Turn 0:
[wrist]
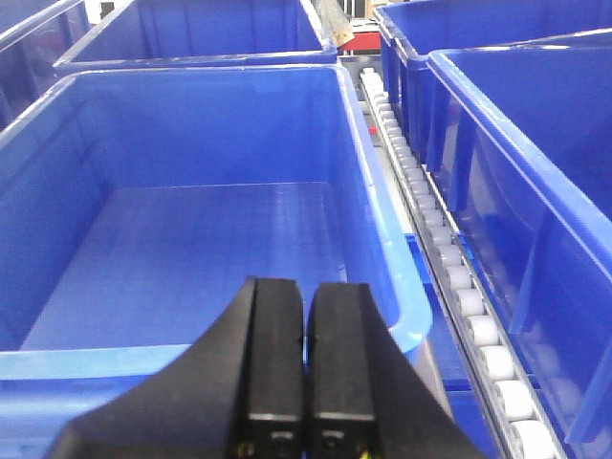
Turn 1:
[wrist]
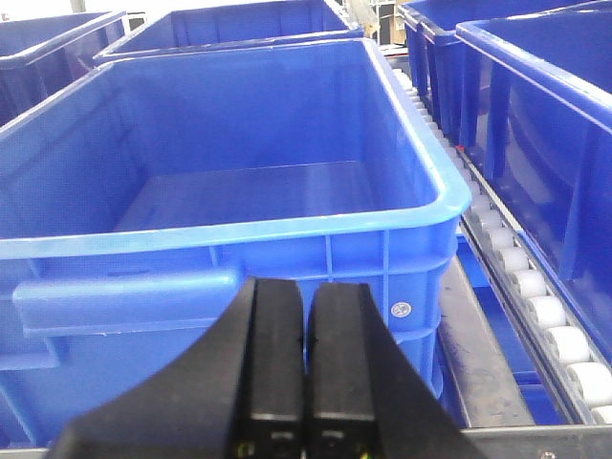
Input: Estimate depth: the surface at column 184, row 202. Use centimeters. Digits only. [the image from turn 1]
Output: 55.9
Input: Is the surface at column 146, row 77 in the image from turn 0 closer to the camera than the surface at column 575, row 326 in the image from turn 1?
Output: No.
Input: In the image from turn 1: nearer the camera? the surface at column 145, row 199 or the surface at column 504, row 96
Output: surface at column 504, row 96
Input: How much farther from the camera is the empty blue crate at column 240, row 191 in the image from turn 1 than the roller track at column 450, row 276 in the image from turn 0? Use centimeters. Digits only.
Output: 8.1
